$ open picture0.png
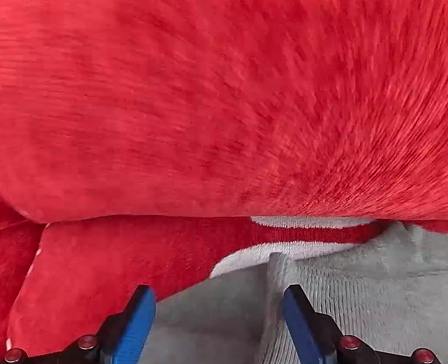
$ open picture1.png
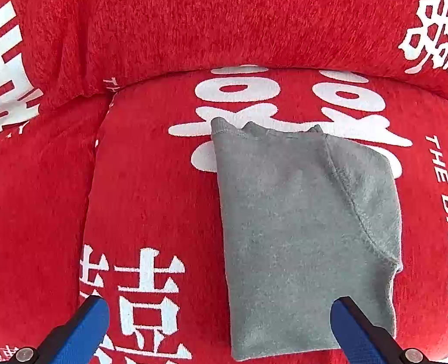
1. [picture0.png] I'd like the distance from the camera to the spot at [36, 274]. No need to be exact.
7in.
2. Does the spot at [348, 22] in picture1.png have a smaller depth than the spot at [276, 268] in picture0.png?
No.
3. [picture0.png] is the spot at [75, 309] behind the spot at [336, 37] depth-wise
Yes.
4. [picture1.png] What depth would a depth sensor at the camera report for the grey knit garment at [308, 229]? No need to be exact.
11in.
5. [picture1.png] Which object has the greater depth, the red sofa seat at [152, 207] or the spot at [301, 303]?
The red sofa seat at [152, 207].
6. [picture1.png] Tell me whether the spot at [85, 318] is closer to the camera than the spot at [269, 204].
Yes.
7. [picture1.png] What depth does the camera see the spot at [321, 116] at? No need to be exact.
16in.
